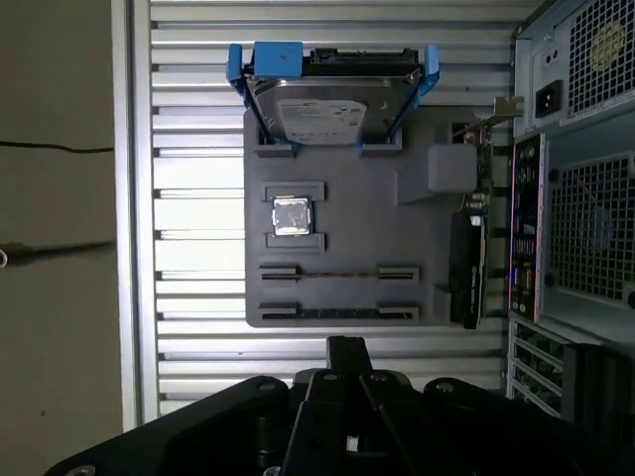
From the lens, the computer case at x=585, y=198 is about 26.9 cm away.
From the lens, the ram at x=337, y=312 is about 37.0 cm away.
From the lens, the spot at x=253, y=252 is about 36.7 cm away.
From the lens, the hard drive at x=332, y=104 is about 25.3 cm away.
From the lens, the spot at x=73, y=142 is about 116.2 cm away.
